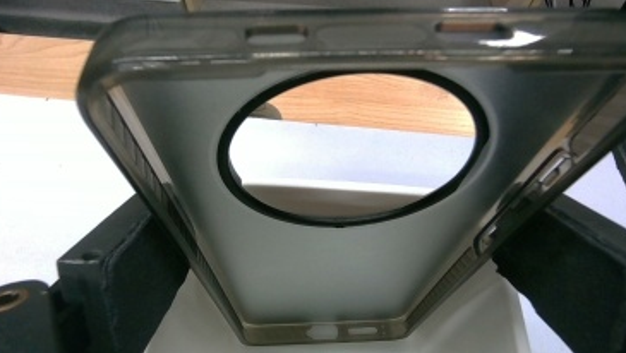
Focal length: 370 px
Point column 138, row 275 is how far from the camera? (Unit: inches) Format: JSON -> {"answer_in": 2.8}
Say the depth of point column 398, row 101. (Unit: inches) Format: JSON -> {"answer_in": 11.7}
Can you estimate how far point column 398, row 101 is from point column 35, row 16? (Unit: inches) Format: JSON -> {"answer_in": 63.4}
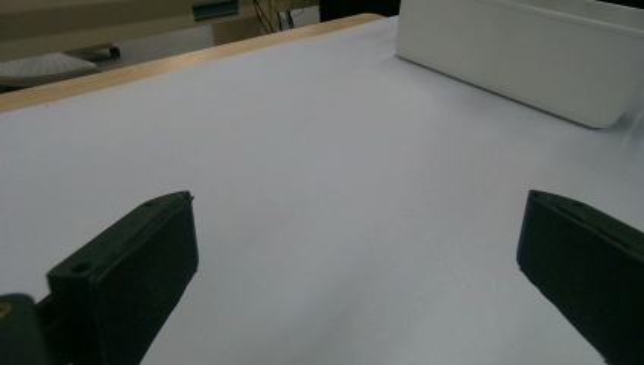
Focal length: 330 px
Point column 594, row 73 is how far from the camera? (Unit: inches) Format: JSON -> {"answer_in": 12.1}
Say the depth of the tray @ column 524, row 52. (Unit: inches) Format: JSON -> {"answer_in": 13.3}
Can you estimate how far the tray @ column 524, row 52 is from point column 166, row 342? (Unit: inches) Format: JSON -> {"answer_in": 15.7}
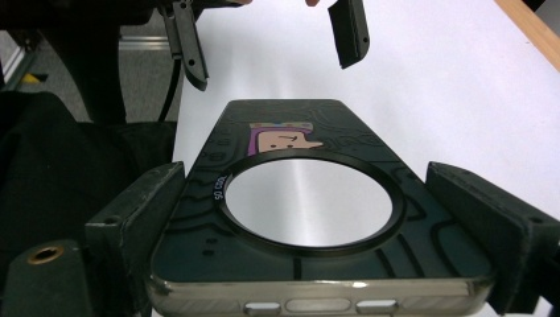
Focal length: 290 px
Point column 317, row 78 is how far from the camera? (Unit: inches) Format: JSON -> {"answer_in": 13.7}
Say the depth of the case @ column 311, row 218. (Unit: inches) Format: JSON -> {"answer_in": 9.8}
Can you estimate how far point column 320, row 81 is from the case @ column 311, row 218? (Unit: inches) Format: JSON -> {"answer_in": 6.9}
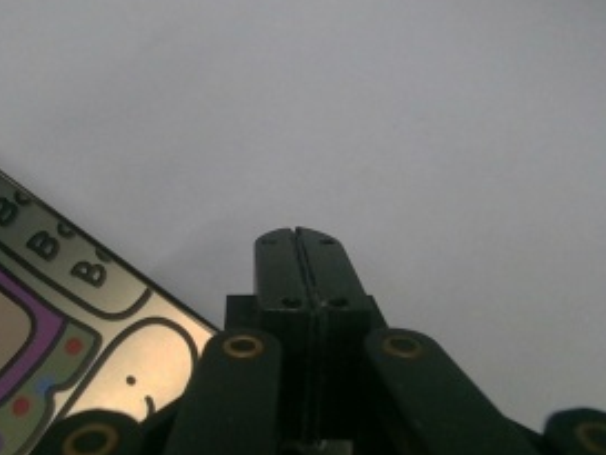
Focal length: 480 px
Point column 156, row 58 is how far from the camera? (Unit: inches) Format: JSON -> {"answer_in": 6.0}
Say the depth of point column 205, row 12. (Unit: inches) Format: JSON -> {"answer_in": 6.5}
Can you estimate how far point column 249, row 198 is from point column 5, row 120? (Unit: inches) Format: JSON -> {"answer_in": 3.1}
